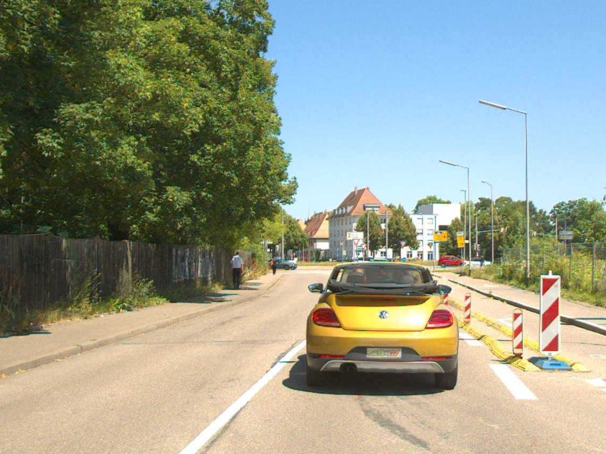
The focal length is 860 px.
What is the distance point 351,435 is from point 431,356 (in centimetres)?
191

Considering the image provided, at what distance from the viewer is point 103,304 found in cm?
2320

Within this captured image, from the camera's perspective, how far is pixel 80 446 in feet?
24.0

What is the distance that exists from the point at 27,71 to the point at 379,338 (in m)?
11.0

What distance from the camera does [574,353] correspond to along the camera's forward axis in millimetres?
13981

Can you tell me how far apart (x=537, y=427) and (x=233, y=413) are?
295cm

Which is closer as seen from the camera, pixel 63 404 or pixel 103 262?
pixel 63 404

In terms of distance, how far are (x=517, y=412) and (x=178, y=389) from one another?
4.10 meters

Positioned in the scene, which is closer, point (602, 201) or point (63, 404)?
point (63, 404)

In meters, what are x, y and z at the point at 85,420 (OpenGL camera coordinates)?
(-2.10, -1.79, -8.52)

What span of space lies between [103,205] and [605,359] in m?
19.3

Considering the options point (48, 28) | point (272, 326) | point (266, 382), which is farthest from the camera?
point (272, 326)

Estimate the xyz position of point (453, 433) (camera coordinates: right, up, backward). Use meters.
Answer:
(1.35, -1.78, -7.66)

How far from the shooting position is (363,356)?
9.00 metres

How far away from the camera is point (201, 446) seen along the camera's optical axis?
713 centimetres

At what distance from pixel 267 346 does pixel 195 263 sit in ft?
74.2

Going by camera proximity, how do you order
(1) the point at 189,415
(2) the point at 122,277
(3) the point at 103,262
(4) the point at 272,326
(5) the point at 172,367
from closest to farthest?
(1) the point at 189,415 → (5) the point at 172,367 → (4) the point at 272,326 → (3) the point at 103,262 → (2) the point at 122,277

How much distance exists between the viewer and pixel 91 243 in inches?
957

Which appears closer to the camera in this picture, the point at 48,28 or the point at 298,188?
the point at 48,28

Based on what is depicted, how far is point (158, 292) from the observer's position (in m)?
31.4

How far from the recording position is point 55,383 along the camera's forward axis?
11401 millimetres

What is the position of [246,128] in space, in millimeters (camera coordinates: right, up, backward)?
(-1847, 3065, -28637)

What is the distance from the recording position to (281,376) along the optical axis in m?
11.2
